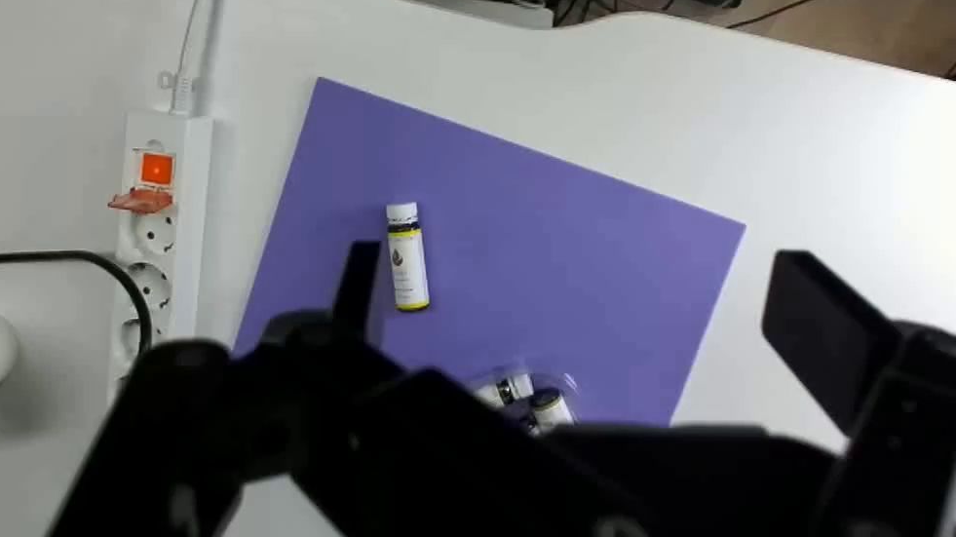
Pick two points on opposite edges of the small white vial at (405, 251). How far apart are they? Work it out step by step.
Physical size ≈ 7.7 cm
Endpoints: (400, 204), (412, 311)
Size in pixels = √((412 - 400)² + (311 - 204)²) = 108 px
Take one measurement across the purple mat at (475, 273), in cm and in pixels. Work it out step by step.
Physical size ≈ 32.8 cm
Endpoints: (276, 212), (700, 343)
Size in pixels = √((700 - 276)² + (343 - 212)²) = 444 px
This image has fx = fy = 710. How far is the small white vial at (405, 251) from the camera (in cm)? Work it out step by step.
Depth = focal length · physical size / size in pixels = 710 · 7.7 / 108 = 50.6 cm
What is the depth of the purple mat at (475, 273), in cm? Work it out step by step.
Depth = focal length · physical size / size in pixels = 710 · 32.8 / 444 = 52.5 cm
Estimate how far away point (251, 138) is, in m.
0.535
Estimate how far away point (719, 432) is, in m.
0.098
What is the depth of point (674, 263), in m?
0.516
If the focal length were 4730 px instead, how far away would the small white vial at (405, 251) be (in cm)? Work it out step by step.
Depth = focal length · physical size / size in pixels = 4730 · 7.7 / 108 = 337.2 cm
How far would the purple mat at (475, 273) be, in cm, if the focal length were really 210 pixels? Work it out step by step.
Depth = focal length · physical size / size in pixels = 210 · 32.8 / 444 = 15.5 cm
